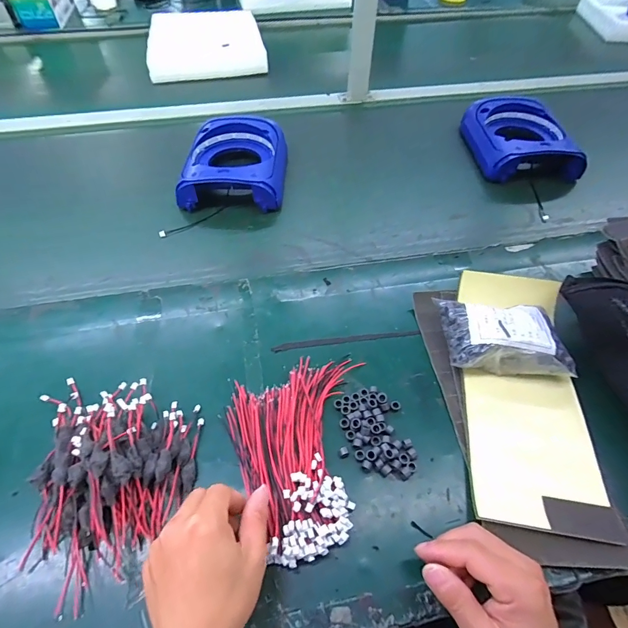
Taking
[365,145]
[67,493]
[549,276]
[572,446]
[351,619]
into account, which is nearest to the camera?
[351,619]

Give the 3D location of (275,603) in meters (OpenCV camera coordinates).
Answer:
(-0.031, 0.236, 0.305)

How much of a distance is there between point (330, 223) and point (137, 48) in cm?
96.6

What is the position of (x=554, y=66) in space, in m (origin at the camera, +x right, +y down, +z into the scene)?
(0.782, -0.803, 1.213)

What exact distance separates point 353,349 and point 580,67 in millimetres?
1298

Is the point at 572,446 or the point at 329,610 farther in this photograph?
the point at 572,446

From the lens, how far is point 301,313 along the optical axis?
49.3 centimetres

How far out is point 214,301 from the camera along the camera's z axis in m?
0.50

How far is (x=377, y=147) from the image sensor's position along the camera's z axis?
757 millimetres

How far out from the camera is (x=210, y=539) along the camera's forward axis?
0.26 meters

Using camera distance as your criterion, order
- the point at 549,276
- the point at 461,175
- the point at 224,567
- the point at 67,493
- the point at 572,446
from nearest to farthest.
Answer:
the point at 224,567, the point at 67,493, the point at 572,446, the point at 549,276, the point at 461,175

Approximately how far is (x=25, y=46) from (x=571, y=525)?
1.56 m

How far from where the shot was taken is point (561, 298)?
1.451 feet

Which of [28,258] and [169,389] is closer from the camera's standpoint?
[169,389]

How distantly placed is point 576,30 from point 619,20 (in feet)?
0.33

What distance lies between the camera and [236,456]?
376 mm

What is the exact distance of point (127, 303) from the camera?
0.50 meters

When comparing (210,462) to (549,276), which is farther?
(549,276)

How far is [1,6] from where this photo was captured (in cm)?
97.5

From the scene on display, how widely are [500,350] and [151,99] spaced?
1.12 m

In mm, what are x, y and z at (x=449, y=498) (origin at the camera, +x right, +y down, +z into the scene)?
(127, 173, 352)

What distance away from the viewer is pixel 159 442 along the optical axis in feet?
1.23

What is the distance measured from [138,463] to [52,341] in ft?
0.71
